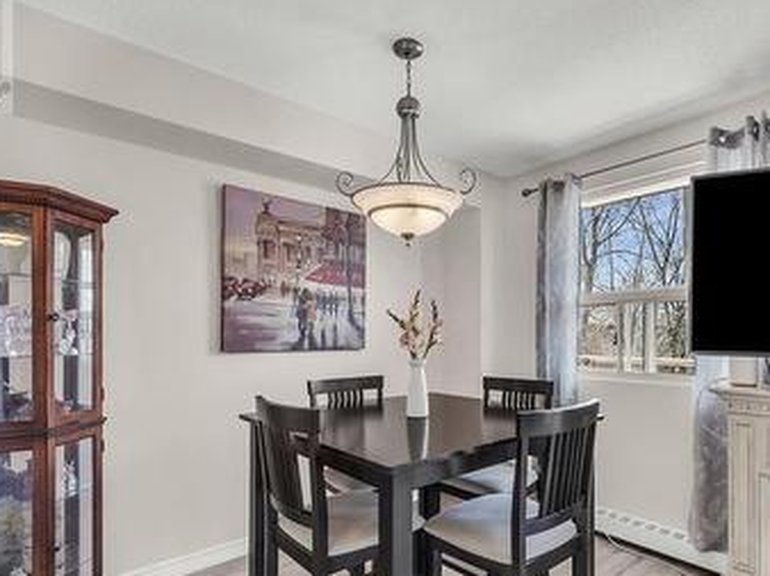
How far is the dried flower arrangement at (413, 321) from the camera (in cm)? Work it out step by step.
Edge pixels: (388, 308), (423, 359)
Real size ≈ 25.6 cm
Size in pixels = √((423 − 388)² + (359 − 308)²) = 62 px
Focal length ≈ 500 px
Depth = focal length × real size / size in pixels = 500 × 25.6 / 62 = 206.5 cm
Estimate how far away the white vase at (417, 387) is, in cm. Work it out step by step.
Edge pixels: (417, 358), (417, 417)
Real size ≈ 25.8 cm
Size in pixels = 417 − 358 = 59 px
Depth = focal length × real size / size in pixels = 500 × 25.8 / 59 = 218.6 cm
